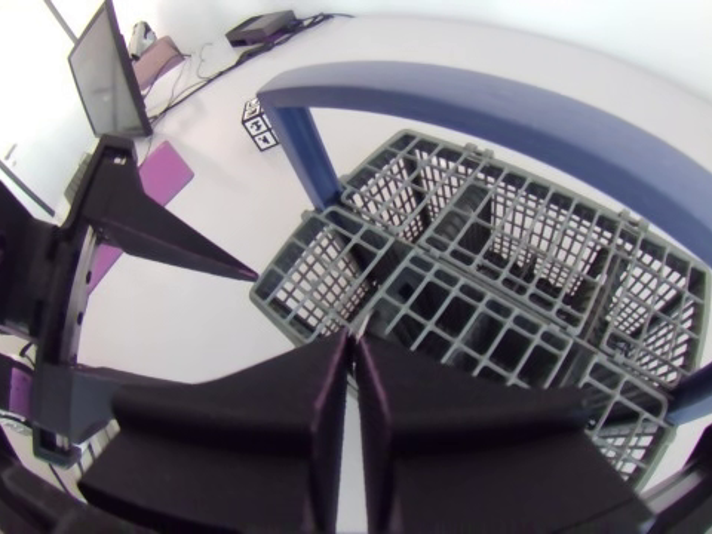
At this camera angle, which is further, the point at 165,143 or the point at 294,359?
the point at 165,143

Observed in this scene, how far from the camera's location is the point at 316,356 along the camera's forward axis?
77 mm

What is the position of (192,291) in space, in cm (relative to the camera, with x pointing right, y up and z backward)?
(-19.5, -3.1, -36.9)

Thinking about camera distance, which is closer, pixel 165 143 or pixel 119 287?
pixel 119 287

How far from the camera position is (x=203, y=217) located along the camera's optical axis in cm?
43.2

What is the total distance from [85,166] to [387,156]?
1.055 m

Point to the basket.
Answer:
(491, 267)

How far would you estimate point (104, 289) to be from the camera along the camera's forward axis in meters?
0.442

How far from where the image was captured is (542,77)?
14.61 inches

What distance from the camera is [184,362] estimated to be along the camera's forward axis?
1.058 feet

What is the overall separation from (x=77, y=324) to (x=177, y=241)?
0.214 ft

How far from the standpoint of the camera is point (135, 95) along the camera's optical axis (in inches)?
23.37

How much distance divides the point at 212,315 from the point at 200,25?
1.550m

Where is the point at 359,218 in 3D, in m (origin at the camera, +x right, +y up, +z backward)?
(0.002, 0.026, -0.178)

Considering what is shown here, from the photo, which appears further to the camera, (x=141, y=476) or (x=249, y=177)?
(x=249, y=177)

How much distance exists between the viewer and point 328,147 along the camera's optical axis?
0.418 meters

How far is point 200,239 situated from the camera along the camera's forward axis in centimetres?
13.8

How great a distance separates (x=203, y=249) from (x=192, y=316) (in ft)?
0.823
